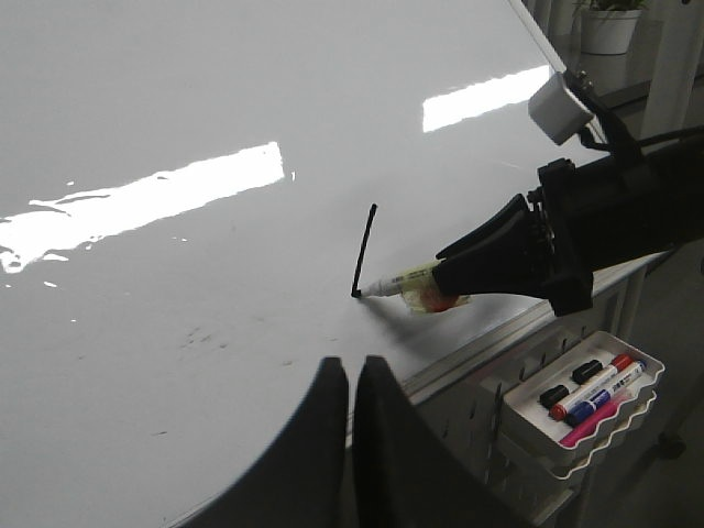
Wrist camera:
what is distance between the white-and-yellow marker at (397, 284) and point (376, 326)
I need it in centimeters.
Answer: About 3.9 centimetres
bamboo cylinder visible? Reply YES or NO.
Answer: NO
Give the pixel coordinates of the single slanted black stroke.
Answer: (364, 248)
